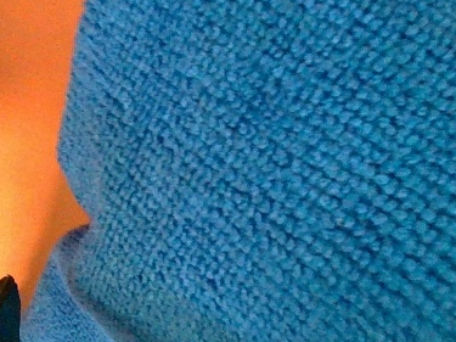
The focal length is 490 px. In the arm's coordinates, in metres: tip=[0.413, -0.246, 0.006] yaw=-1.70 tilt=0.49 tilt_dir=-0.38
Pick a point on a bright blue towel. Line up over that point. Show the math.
Bright blue towel: pixel (307, 179)
Spot straight below the gripper: (210, 293)
Error right in the image ≈ 0.006 m
Error up in the image ≈ 0.026 m
Image right, in the arm's axes = (cos(yaw), sin(yaw)) = (cos(-1.70), sin(-1.70)) = (-0.129, -0.992)
Image up, in the arm's axes = (-sin(yaw), cos(yaw)) = (0.992, -0.129)
Move = error right × image right + error up × image up = 0.006 × (-0.129, -0.992) + 0.026 × (0.992, -0.129) = (0.025, -0.009) m
Goal = tip + move = (0.413, -0.246) + (0.025, -0.009) = (0.438, -0.255) m
Distance to move = √(0.025² + (-0.009)²) = 0.027 m
Already lined up (within 0.02 m)? 0.027 ≥ 0.02, so no
